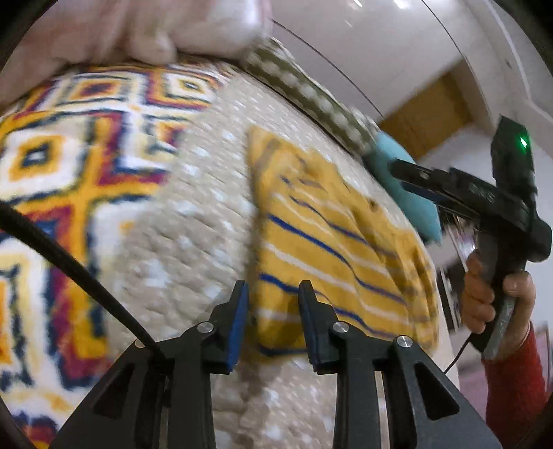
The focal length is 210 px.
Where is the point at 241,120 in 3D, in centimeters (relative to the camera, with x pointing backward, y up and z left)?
(-25.5, 14.9, 4.4)

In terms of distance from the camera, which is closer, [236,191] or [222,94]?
[236,191]

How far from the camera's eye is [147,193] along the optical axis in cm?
12.3

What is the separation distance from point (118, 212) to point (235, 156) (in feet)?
0.422

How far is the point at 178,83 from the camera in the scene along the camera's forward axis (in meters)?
0.216

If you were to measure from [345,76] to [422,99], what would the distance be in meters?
1.391

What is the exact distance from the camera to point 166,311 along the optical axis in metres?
0.096

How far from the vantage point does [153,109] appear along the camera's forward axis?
0.163 metres

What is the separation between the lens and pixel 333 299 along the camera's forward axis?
143mm

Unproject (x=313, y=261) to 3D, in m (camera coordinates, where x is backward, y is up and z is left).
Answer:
(-0.151, -0.021, -0.028)

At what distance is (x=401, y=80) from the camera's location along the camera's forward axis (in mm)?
1421

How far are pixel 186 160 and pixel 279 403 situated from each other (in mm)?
190

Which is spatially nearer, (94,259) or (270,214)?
(94,259)

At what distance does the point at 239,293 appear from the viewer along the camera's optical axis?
11.0cm

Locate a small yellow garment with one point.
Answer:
[332,242]

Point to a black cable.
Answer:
(69, 263)

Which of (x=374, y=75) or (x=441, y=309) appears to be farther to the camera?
(x=374, y=75)

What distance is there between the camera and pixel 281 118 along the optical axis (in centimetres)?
35.8

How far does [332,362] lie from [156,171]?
158 millimetres

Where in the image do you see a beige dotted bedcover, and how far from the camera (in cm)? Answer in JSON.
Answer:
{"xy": [194, 221], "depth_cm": 13.6}
